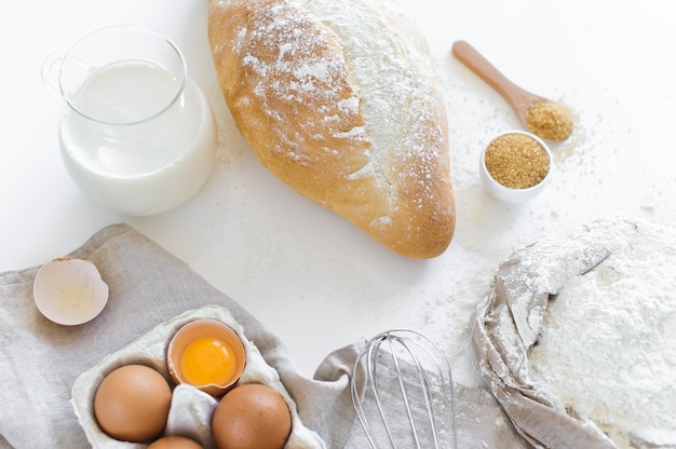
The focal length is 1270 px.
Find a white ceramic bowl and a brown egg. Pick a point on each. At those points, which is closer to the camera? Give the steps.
White ceramic bowl: at (509, 191), depth ≈ 77.9 cm
Brown egg: at (133, 403), depth ≈ 67.7 cm
Depths: 67.7 < 77.9
Closer to the camera: brown egg
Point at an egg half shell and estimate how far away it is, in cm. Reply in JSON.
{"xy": [199, 334], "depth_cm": 71.3}
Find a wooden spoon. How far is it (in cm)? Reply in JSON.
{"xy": [519, 97], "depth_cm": 82.4}
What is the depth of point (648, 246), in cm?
74.5
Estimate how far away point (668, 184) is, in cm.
81.1
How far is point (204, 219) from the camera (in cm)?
78.9
